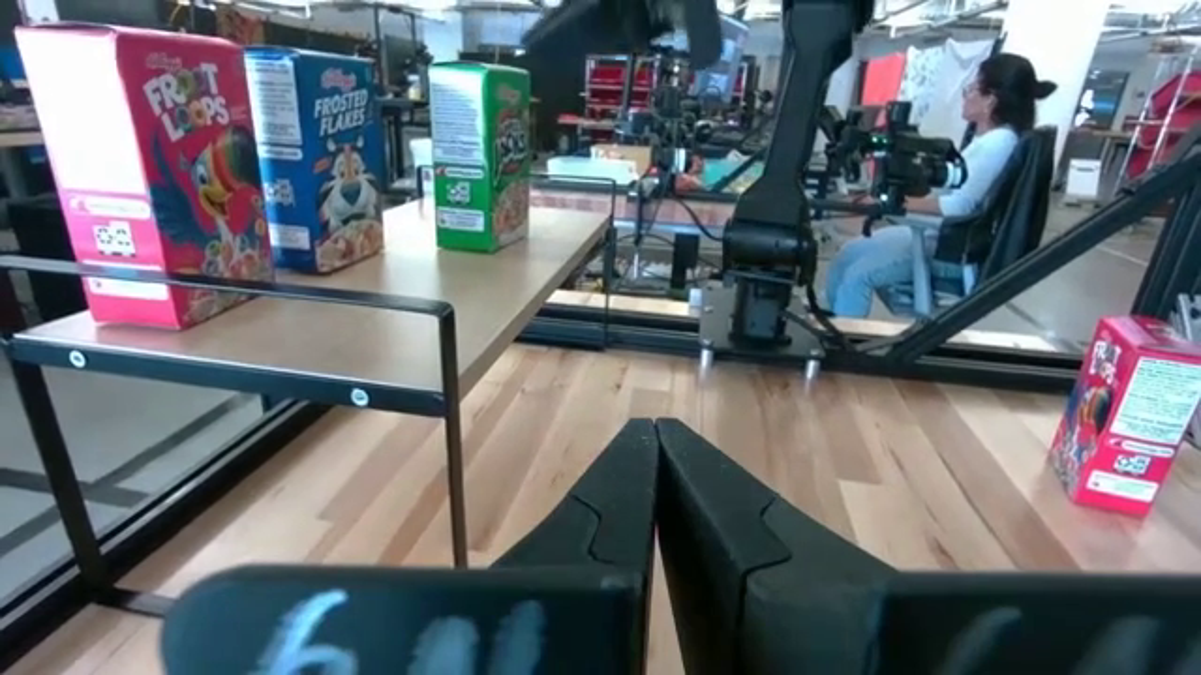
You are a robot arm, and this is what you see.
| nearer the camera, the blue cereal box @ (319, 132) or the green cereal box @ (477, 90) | The blue cereal box. |
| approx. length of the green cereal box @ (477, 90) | 12.2 cm. |
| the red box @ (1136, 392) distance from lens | 39.4 cm. |
